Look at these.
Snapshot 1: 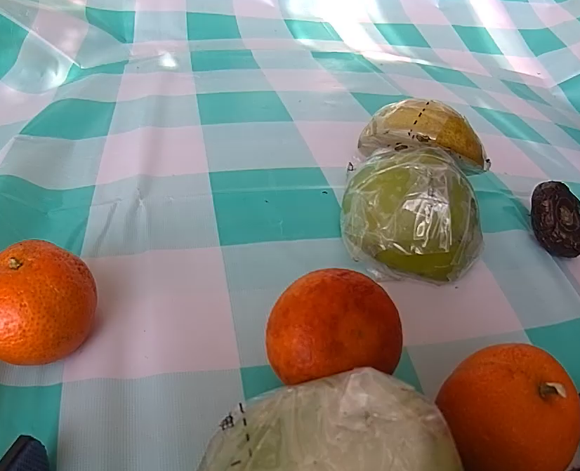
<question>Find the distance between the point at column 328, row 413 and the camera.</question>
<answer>87 mm.</answer>
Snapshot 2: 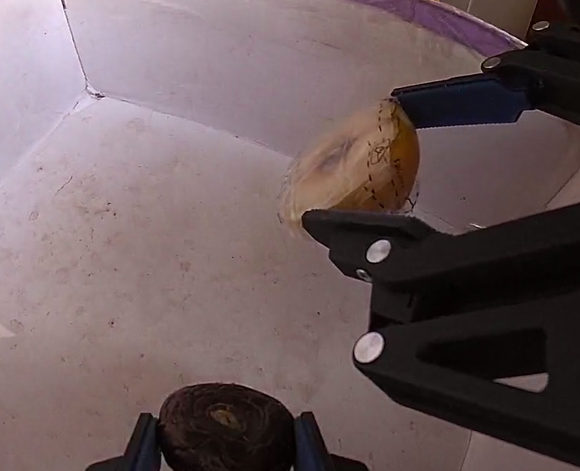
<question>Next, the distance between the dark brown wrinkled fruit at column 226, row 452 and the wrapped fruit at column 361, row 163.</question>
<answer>100 mm.</answer>
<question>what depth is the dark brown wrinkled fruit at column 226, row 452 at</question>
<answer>98 mm.</answer>
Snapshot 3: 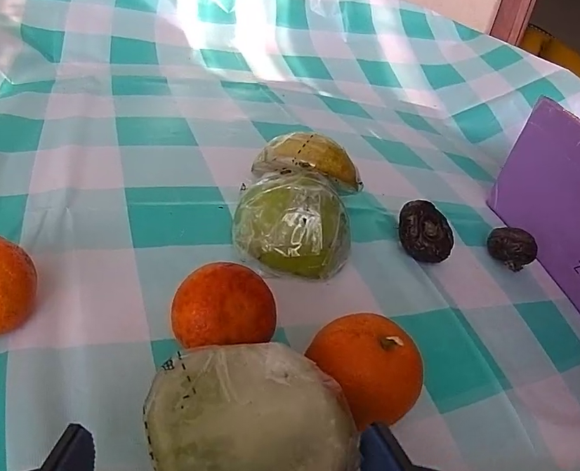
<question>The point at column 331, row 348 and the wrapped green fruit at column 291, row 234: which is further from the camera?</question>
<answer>The wrapped green fruit at column 291, row 234.</answer>
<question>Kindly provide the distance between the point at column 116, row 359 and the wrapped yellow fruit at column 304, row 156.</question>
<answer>139 mm.</answer>
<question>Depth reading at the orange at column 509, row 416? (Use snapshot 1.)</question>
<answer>88 mm.</answer>
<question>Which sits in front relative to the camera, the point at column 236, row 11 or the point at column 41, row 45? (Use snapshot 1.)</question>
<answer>The point at column 41, row 45.</answer>
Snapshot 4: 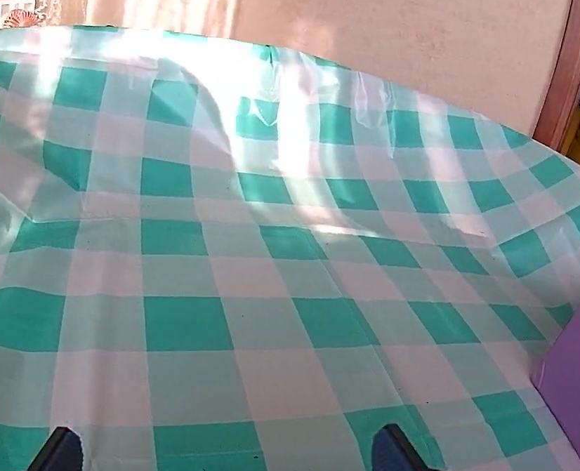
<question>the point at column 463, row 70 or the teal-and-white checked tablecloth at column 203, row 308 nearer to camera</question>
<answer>The teal-and-white checked tablecloth at column 203, row 308.</answer>
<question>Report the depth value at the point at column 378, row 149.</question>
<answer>601 mm.</answer>
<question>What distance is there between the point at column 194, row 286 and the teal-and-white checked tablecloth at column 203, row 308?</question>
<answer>27 mm.</answer>
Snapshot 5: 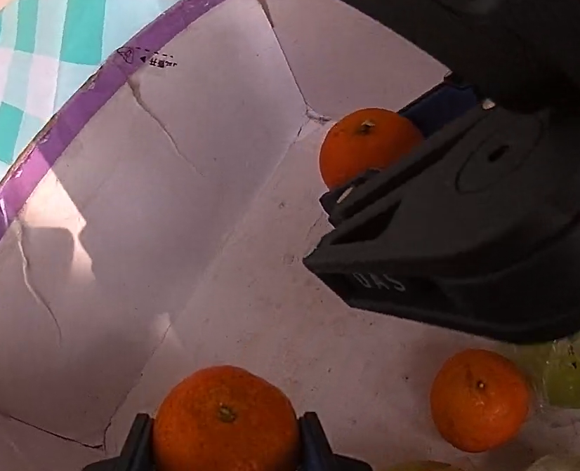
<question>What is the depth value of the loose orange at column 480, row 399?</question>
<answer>126 mm.</answer>
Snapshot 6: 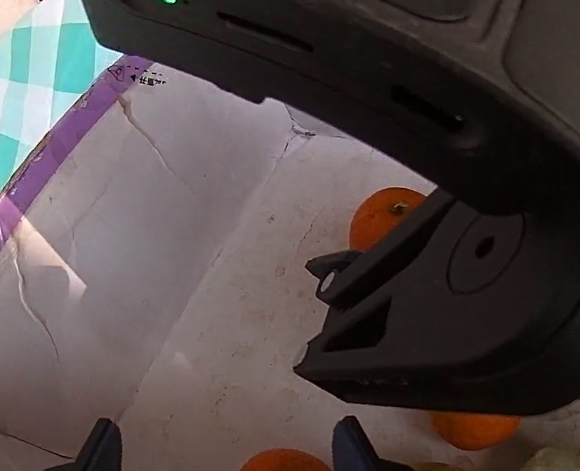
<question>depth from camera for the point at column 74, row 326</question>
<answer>170 mm.</answer>
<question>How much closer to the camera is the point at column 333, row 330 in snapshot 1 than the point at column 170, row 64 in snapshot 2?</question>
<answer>129 mm.</answer>
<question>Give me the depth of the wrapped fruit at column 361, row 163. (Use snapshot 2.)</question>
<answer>145 mm.</answer>
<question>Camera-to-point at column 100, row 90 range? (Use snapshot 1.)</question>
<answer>298 mm.</answer>
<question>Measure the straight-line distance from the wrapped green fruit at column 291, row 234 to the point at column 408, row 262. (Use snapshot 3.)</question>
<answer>89 mm.</answer>
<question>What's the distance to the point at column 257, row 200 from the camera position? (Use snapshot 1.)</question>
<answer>197 mm.</answer>
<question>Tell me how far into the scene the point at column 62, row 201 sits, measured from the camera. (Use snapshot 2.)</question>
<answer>217 mm.</answer>
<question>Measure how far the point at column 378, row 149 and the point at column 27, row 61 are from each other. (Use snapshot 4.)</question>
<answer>473 mm.</answer>
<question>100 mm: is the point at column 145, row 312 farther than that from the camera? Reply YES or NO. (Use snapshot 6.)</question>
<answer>YES.</answer>
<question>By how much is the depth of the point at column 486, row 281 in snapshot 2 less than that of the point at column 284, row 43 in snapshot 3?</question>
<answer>502 mm.</answer>
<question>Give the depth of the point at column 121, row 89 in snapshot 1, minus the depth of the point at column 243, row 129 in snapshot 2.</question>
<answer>47 mm.</answer>
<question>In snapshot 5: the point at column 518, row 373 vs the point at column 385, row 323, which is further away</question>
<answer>The point at column 385, row 323.</answer>
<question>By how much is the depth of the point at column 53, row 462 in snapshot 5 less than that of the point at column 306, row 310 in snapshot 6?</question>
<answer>75 mm.</answer>
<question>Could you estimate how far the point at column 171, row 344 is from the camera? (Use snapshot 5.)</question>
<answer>208 mm.</answer>
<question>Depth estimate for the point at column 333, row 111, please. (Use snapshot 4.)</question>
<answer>582 mm.</answer>
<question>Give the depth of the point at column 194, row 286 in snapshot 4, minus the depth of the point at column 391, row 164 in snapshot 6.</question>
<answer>72 mm.</answer>
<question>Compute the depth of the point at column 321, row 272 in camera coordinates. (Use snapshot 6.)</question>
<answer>159 mm.</answer>
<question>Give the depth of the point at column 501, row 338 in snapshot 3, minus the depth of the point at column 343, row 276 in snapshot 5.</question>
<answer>128 mm.</answer>
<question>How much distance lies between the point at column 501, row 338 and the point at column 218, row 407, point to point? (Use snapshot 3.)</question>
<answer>188 mm.</answer>
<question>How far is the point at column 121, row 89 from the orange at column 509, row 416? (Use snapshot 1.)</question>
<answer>318 mm.</answer>
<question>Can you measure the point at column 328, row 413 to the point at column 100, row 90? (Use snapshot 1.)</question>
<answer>300 mm.</answer>
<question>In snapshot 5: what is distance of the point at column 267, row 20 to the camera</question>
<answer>219 mm.</answer>
